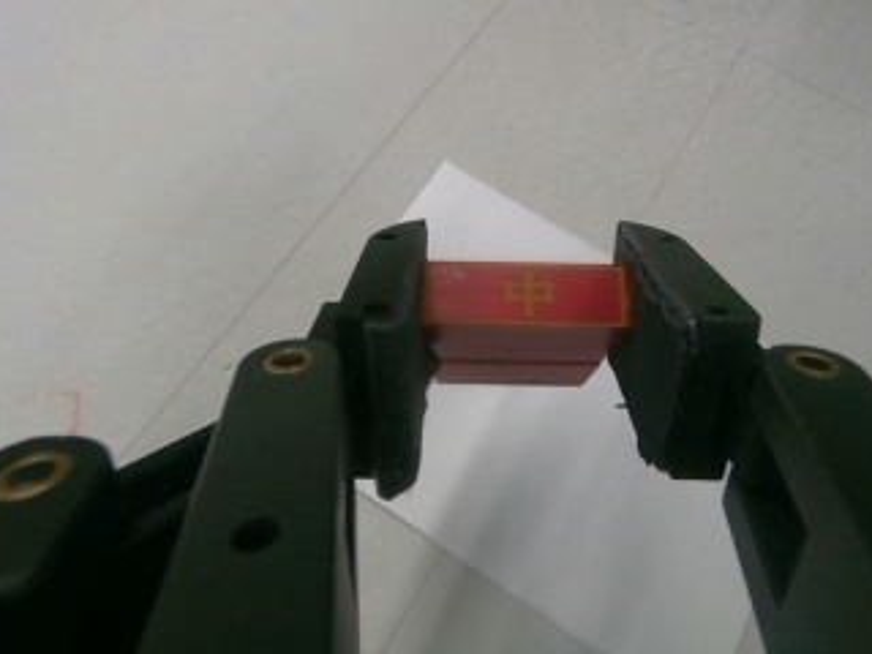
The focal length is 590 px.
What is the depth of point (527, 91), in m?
0.222
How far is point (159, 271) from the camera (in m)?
0.191
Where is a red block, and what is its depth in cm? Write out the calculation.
Position in the image: (524, 320)
Edge pixels: (426, 322), (630, 322)
Size in pixels = 630 − 426 = 204 px
Actual size ≈ 3.1 cm
Depth = focal length × actual size ÷ size in pixels = 590 × 3.1 ÷ 204 = 9.0 cm
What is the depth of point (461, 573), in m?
0.161
